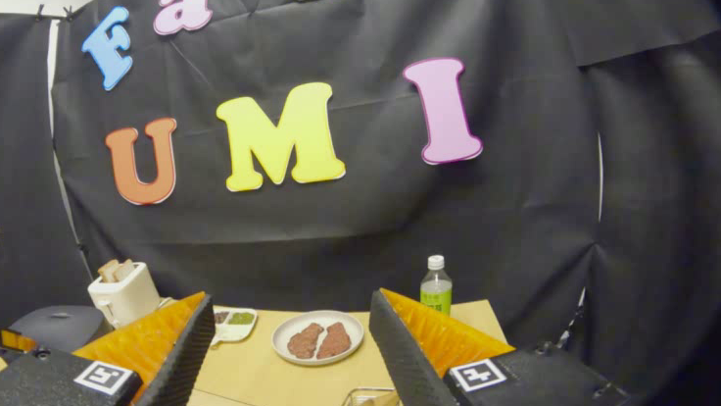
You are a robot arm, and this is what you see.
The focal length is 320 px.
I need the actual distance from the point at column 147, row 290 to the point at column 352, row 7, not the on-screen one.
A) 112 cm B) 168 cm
A
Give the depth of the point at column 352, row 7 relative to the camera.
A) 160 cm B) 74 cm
B
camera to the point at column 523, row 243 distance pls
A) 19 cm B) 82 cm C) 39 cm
B
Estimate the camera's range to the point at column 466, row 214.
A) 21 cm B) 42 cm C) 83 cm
C
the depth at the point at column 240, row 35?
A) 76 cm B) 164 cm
A
